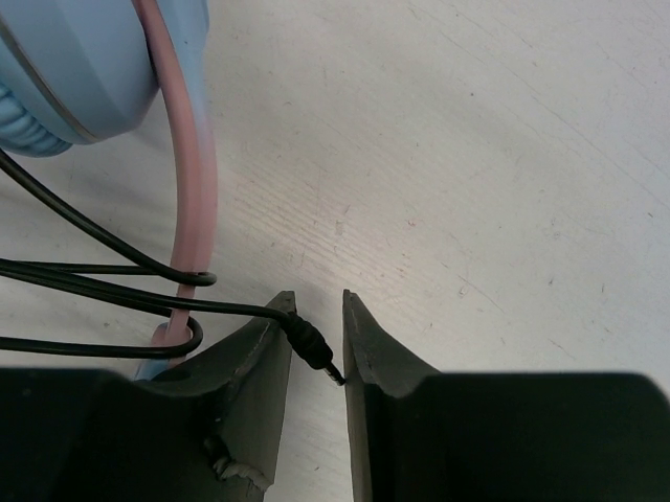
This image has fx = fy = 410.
* **fingertip distance (the ear cup seen at (24, 136)):** 0.098 m
